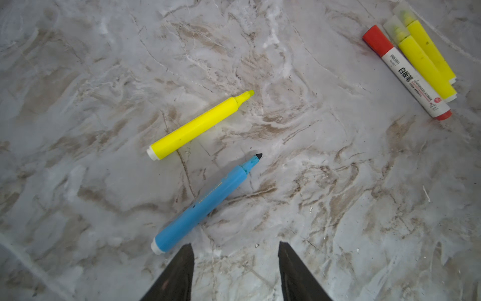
Q: If the camera had to dodge the red cap seen at 374,38, which way should it dodge, right or left?
A: left
Q: If you push the red cap seen at 374,38 toward the centre of the photo, on which side of it are you, left or right?
A: right
